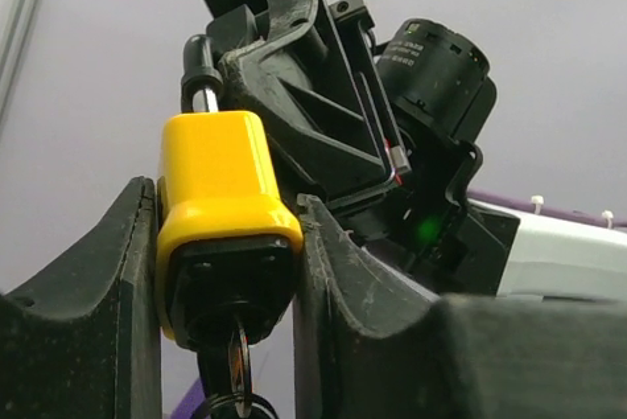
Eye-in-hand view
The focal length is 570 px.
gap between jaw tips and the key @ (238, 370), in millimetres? 46mm
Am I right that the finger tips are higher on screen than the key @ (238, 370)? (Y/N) Y
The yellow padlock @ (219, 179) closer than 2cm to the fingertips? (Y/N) N
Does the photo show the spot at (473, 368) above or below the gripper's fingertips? below
